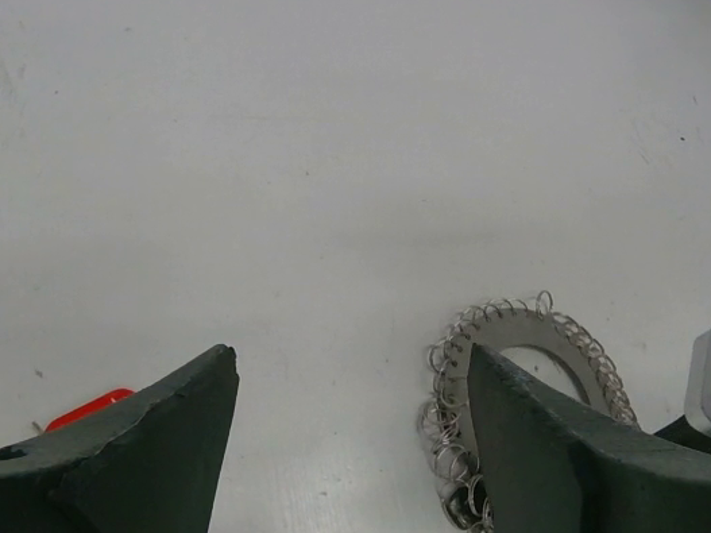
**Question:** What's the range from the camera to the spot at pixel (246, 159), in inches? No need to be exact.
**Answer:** 14 in.

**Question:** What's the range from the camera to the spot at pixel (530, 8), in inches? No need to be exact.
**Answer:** 22 in.

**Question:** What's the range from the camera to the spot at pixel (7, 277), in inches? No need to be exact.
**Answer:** 11 in.

